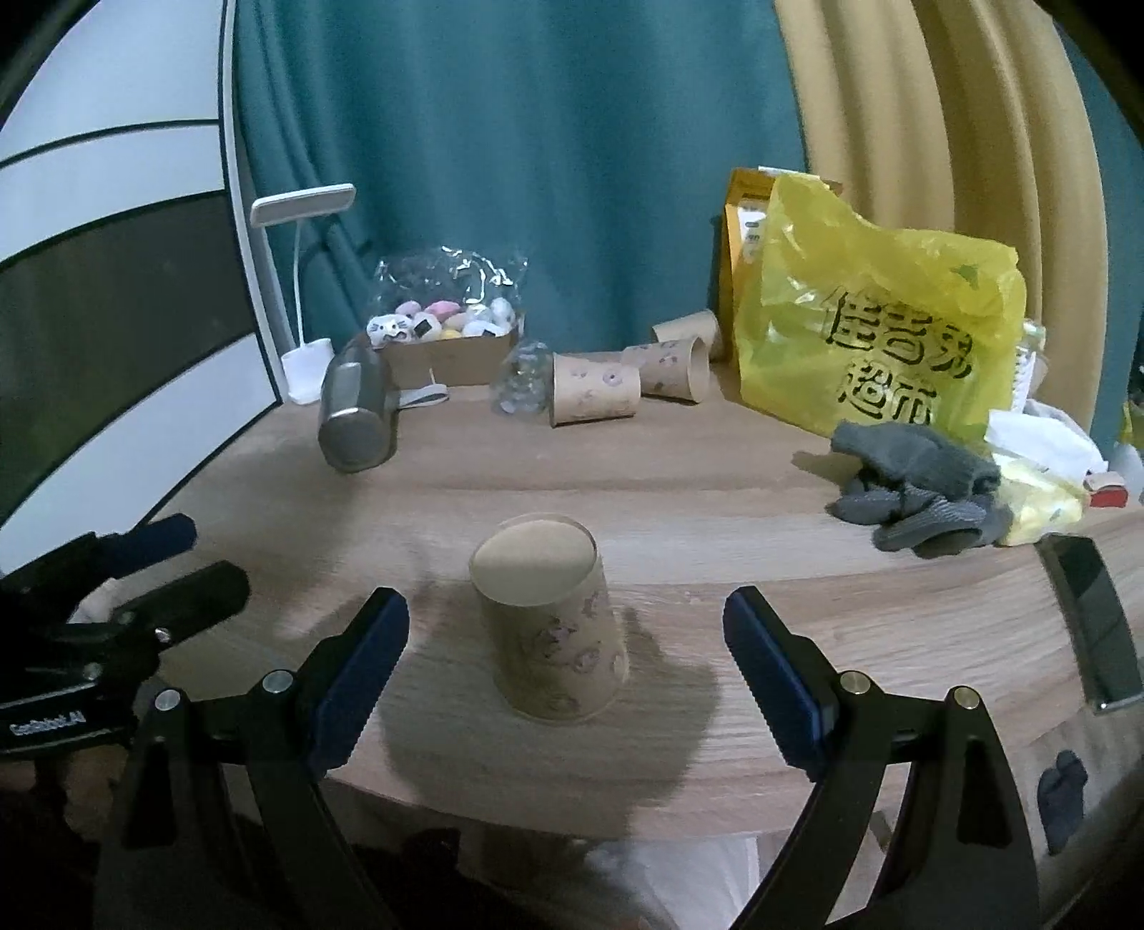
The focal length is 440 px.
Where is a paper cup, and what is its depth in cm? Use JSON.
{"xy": [538, 573], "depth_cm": 16.5}
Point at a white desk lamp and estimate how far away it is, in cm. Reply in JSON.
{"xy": [304, 366], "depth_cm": 58.3}
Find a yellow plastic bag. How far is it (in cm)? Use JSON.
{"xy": [859, 321], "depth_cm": 33.4}
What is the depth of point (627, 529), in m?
0.299
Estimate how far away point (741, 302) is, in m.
0.424
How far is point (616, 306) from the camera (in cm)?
59.9
